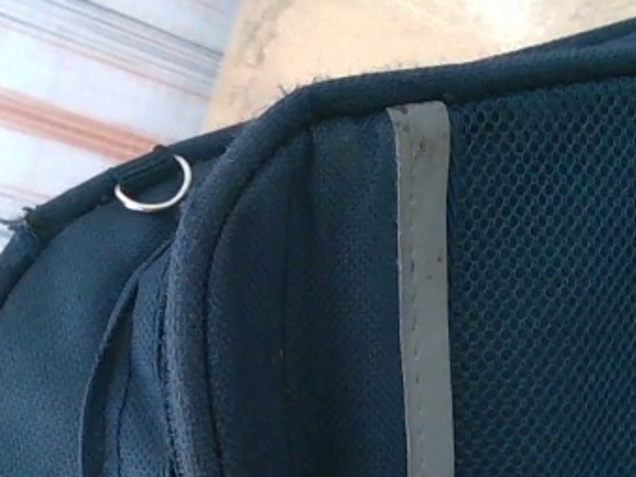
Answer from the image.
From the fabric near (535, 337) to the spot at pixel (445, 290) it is 1.7 cm.
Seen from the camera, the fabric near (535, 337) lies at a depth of 11.8 cm.
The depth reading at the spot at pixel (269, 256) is 9.4 cm.
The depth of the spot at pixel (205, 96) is 77.3 cm.
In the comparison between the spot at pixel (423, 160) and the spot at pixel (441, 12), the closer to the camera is the spot at pixel (423, 160).
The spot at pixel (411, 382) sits 11.3 cm from the camera.
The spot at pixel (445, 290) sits 11.4 cm from the camera.
